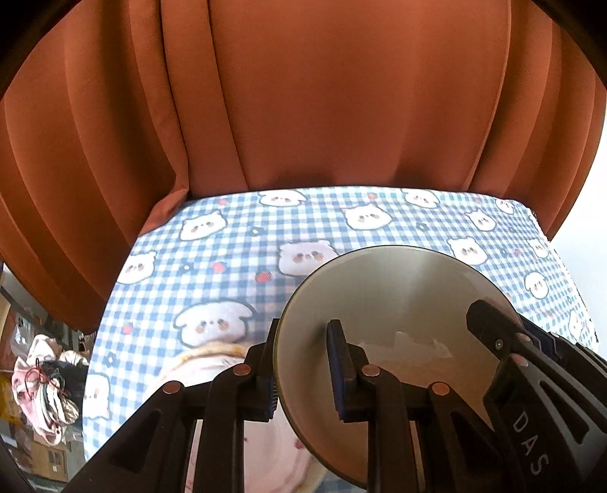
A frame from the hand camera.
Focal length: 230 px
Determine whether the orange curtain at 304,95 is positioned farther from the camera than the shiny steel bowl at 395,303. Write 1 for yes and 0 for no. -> 1
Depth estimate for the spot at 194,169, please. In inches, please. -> 16.6 inches
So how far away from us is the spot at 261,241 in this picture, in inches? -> 16.2 inches
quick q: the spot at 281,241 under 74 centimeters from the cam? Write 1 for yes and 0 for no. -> 1
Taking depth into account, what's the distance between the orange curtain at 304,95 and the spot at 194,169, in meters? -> 0.267 meters
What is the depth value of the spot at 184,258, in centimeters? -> 38.3 centimeters
